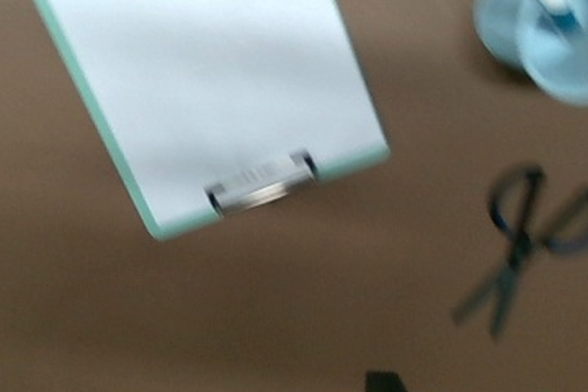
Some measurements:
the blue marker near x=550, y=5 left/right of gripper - Right
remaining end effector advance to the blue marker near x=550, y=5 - 23.3 cm
